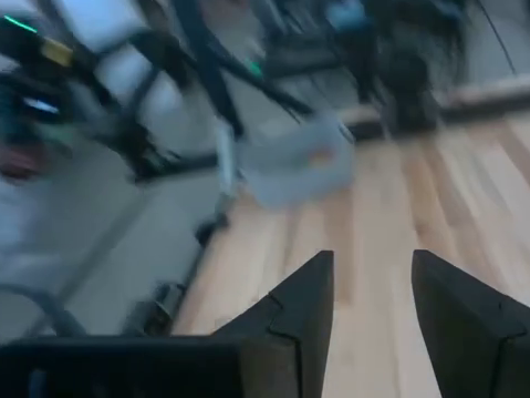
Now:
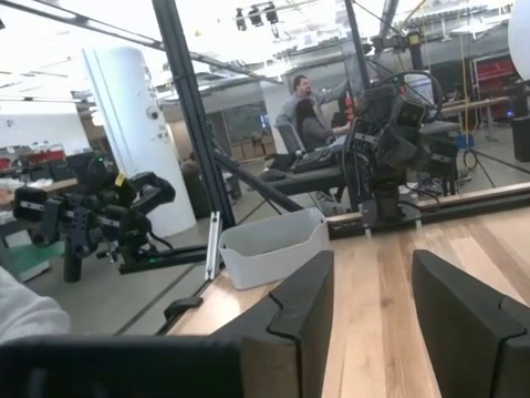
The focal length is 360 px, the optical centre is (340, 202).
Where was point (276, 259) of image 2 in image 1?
[300, 178]
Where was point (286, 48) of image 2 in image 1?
out of view
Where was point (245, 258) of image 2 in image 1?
[267, 178]
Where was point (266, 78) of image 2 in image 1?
out of view
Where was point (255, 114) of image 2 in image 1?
out of view
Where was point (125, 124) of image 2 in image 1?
out of view
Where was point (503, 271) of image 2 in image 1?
out of view
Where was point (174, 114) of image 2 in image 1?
out of view
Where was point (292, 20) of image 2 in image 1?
out of view
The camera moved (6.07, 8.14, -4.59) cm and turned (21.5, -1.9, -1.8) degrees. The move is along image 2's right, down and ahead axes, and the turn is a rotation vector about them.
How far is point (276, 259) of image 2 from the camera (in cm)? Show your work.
Match in image 1: (300, 178)
Lens distortion: small
With the camera's turn undone = (300, 178) rotated by (-21.5, 1.9, 1.8) degrees = (309, 315)
Disparity in y = 315 - 259 = 56 px
Pixels from centre = 315 - 202 = 113 px
Depth = (focal length * move down - pixels from centre * move ahead) / disparity = (360 * 8.14 - 113 * (-4.59)) / 56 = (2930.4 - (-518.67)) / 56 = 3449.07 / 56 = 61.6 cm
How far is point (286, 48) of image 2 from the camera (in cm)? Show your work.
Match in image 1: out of view, so can't triangulate
Estimated depth ~ 466.2 cm
